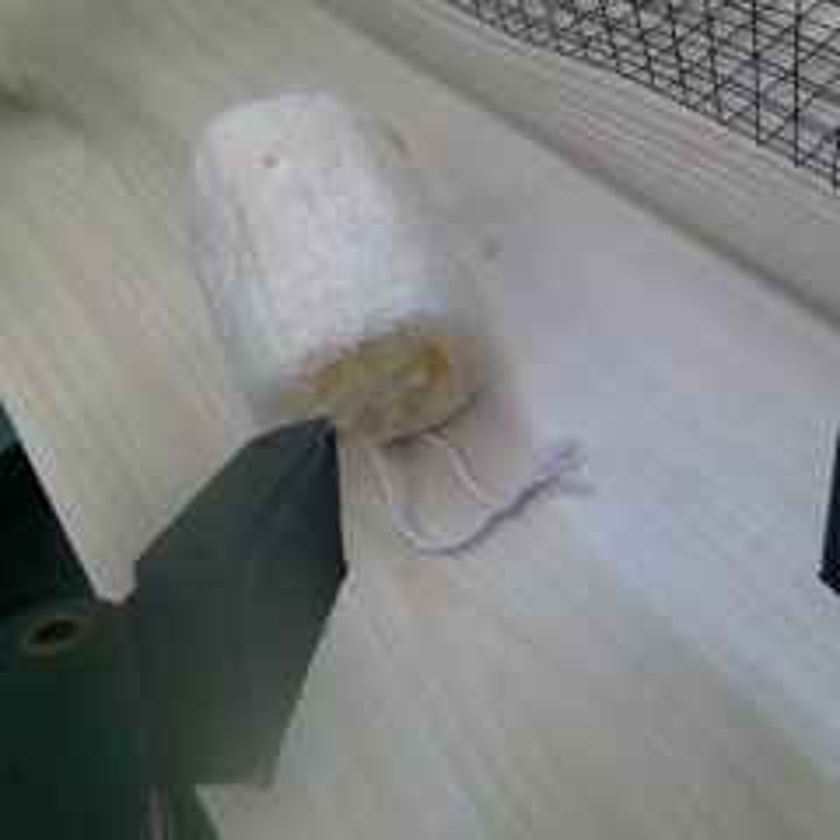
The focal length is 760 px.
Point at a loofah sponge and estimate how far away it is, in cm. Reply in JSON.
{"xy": [334, 267], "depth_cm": 16.7}
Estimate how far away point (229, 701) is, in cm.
6.9
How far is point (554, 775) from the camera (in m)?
0.162
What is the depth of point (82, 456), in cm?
23.7
